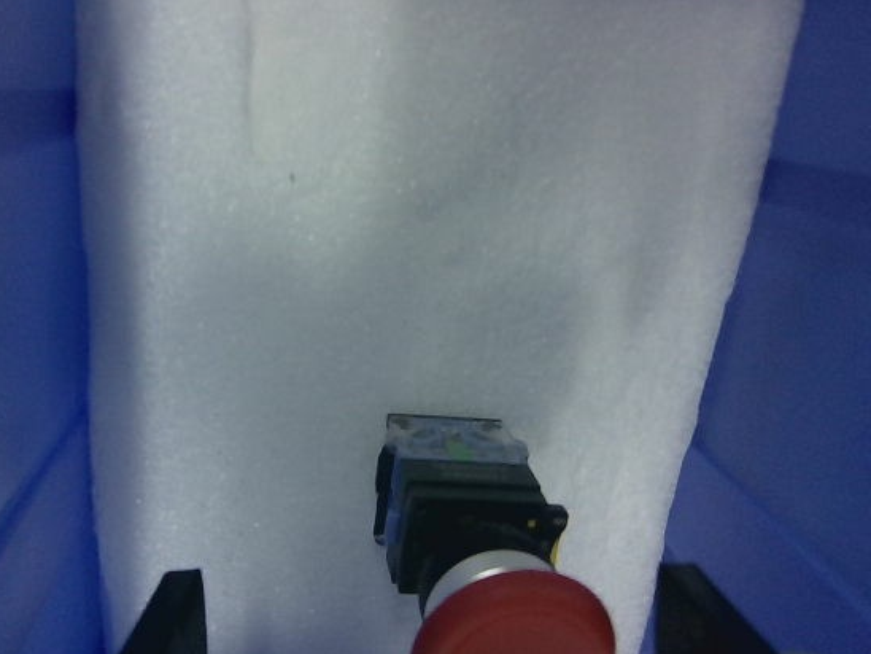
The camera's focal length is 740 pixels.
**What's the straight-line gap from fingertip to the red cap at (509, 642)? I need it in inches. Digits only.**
1.3

